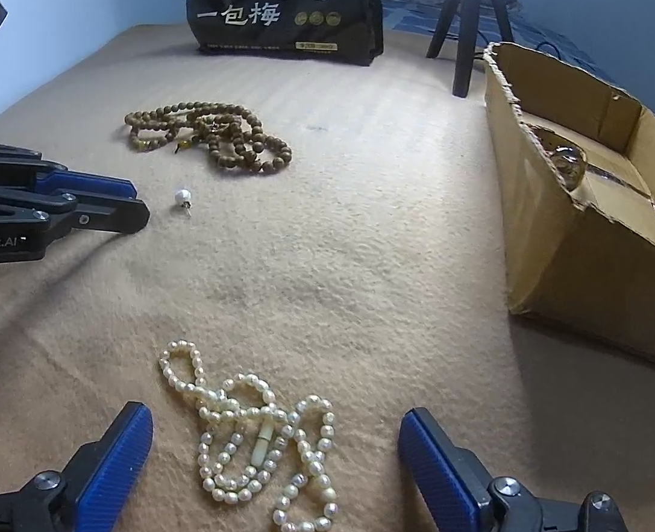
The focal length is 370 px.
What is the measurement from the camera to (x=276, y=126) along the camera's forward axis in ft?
0.825

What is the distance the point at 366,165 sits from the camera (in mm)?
216

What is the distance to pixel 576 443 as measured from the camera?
10.9cm

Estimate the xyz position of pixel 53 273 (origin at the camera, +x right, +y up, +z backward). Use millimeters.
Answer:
(-145, -1, -159)

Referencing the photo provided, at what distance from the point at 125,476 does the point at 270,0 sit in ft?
1.494

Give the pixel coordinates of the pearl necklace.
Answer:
[256, 444]

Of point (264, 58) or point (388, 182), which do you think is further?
point (264, 58)

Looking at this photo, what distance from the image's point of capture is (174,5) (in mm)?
643

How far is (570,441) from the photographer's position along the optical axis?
0.360 ft

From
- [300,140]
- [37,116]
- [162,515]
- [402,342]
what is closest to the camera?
[162,515]

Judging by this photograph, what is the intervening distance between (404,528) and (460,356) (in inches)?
2.63

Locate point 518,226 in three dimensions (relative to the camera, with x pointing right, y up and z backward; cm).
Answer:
(8.4, 1.9, -14.7)

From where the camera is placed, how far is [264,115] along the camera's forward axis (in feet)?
0.868

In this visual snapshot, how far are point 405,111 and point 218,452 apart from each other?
26.9 centimetres

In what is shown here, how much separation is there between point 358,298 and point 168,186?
13.3cm

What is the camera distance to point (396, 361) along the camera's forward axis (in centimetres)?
13.3

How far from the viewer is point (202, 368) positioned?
128 mm
